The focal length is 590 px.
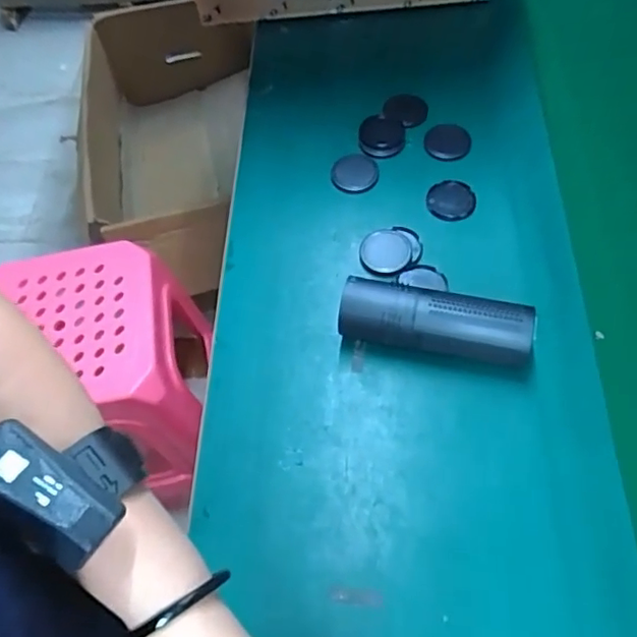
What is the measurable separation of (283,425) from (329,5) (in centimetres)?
57.4

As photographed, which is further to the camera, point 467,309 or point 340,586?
point 467,309

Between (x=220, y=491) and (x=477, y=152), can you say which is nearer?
(x=220, y=491)

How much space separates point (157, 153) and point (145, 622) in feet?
4.73

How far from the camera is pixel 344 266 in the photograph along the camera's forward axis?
0.60m

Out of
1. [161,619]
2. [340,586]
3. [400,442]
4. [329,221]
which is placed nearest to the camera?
[161,619]

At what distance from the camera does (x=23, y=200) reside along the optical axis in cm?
163.4

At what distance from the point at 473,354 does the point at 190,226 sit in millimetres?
743

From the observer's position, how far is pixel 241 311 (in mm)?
581

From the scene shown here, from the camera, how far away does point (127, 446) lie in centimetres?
31.5

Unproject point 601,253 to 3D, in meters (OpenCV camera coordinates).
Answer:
(0.707, -0.161, 1.482)

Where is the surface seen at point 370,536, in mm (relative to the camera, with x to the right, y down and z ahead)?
(41, 173, 470)

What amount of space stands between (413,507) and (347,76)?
20.70 inches

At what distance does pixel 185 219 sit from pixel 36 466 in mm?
896

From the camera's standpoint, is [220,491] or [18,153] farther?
[18,153]

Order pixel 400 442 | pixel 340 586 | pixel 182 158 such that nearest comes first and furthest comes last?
1. pixel 340 586
2. pixel 400 442
3. pixel 182 158

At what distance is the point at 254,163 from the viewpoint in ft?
2.23

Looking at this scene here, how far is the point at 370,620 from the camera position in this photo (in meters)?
0.44

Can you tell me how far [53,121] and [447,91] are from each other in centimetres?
148.0

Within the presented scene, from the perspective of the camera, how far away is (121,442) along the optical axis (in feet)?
1.03

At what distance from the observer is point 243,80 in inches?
60.91

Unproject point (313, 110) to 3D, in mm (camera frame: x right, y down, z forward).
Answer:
(-5, -248, 707)

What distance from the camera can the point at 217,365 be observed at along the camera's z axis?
1.810ft
